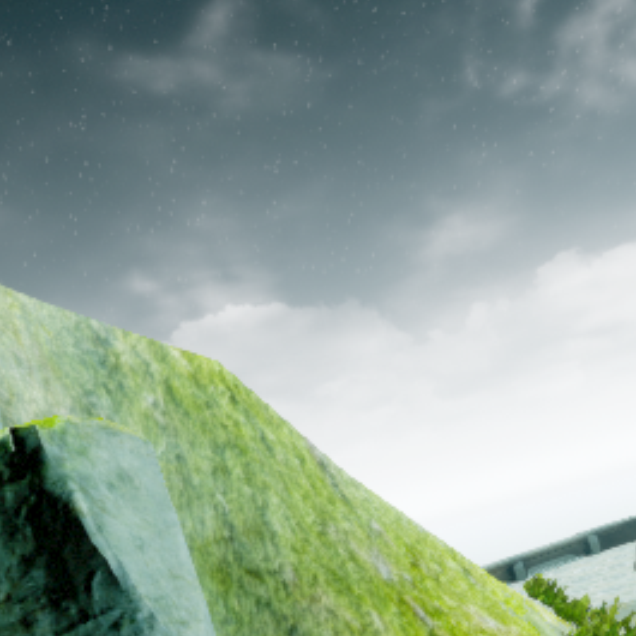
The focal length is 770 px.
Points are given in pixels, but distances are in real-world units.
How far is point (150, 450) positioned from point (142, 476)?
7.8 inches

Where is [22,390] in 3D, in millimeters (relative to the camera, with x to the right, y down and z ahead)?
(-1914, 513, 5368)

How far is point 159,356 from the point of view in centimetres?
618

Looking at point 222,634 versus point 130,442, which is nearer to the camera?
point 130,442

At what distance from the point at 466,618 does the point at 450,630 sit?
328 millimetres

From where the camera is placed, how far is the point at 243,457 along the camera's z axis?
5.73 metres

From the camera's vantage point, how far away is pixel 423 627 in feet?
17.0

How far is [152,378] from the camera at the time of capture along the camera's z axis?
598 cm

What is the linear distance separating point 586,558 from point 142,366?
2611 centimetres

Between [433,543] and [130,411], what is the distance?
2719mm

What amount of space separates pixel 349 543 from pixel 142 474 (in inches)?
95.5

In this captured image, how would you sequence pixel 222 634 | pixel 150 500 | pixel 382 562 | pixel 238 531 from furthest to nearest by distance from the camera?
pixel 382 562
pixel 238 531
pixel 222 634
pixel 150 500

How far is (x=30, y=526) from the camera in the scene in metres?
3.07

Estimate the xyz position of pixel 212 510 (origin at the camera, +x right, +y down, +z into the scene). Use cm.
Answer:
(-69, 133, 528)

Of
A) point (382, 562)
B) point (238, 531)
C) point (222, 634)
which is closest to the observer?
point (222, 634)

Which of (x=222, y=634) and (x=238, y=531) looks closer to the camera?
(x=222, y=634)

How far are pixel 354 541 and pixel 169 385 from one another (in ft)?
6.01

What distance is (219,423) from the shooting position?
19.4 ft

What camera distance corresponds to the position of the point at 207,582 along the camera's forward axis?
4.84 meters

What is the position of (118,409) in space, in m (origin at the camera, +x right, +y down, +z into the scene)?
(-1.37, 0.68, 5.63)

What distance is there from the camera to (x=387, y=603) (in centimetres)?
520

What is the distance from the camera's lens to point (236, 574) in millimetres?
4942

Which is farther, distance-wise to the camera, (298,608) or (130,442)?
(298,608)
